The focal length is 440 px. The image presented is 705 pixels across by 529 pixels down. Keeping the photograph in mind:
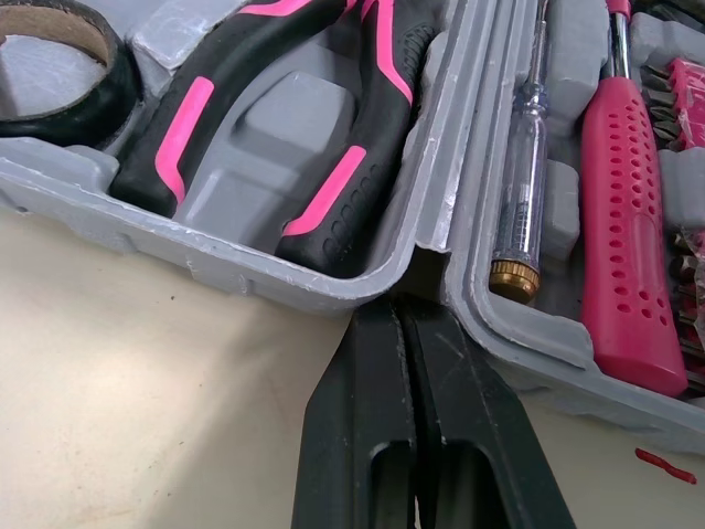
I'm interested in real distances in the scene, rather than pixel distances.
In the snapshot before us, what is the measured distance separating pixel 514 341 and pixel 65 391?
0.086 m

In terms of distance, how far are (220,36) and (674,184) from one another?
0.418ft

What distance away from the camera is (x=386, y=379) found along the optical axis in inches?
2.59

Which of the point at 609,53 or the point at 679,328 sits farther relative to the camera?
the point at 609,53

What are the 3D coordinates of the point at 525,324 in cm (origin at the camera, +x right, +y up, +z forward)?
(3.3, -1.1, 8.2)

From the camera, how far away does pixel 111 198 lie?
0.078m

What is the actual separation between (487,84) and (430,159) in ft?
0.115

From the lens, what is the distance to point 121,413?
0.083 m

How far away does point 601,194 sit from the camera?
0.367 ft

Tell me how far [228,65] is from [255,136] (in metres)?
0.016

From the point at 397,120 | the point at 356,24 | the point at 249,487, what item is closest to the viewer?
the point at 249,487

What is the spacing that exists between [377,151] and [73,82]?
69 millimetres

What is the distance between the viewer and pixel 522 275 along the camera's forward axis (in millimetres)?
94

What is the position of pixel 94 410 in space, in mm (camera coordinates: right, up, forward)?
(-49, -28, 82)

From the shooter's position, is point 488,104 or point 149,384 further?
point 488,104

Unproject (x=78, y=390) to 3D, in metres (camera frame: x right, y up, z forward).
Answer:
(-0.053, -0.024, 0.083)

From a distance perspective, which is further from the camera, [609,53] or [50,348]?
[609,53]

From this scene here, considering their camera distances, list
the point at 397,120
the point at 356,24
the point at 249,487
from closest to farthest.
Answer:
1. the point at 249,487
2. the point at 397,120
3. the point at 356,24

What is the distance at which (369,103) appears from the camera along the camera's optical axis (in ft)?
0.346

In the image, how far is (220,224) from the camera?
3.73 inches

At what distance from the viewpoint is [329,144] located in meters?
0.105

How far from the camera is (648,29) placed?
0.153 metres

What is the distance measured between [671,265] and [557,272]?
0.032m
